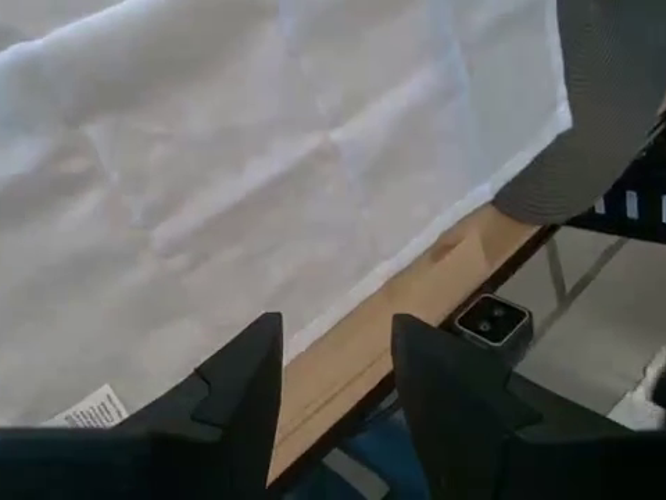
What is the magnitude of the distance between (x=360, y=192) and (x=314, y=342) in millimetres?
109

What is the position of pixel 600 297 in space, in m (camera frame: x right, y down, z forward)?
(1.407, 0.255, 2.497)

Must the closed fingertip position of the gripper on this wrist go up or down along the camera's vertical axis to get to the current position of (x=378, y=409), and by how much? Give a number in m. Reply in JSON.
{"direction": "down", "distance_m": 0.110}

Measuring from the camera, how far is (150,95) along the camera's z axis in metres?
0.216

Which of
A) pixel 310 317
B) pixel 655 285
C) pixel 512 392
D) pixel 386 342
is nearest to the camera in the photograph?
pixel 512 392

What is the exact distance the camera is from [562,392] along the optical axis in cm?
251.2

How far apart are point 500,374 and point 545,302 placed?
7.626 feet

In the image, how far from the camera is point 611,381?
284.9 centimetres

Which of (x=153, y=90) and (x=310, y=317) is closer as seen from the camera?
(x=153, y=90)

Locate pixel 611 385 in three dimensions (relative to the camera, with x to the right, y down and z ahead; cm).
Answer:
(168.5, 82.5, 286.7)

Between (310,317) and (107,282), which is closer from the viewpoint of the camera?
(107,282)

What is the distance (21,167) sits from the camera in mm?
188

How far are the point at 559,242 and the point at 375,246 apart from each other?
2.049 metres

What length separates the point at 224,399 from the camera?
0.061 m

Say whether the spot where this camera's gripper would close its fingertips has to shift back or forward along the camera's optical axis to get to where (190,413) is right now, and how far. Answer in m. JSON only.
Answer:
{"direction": "back", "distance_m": 0.053}

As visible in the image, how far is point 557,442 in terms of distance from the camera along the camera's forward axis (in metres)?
0.052

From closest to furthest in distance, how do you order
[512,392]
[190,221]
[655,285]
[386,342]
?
1. [512,392]
2. [190,221]
3. [386,342]
4. [655,285]

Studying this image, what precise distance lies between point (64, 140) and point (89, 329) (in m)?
0.096

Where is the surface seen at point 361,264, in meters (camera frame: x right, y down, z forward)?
(0.019, 0.010, 0.323)

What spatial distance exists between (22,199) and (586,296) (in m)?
2.642

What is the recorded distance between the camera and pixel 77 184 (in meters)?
0.204

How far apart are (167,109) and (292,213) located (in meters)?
0.095

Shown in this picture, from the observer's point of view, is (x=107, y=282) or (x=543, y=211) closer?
(x=107, y=282)

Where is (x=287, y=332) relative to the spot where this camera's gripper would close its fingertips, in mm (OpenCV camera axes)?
(-31, 35, 190)

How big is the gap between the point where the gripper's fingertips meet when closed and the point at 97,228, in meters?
0.160

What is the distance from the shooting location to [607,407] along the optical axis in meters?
2.909

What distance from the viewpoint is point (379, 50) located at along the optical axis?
28.8 centimetres
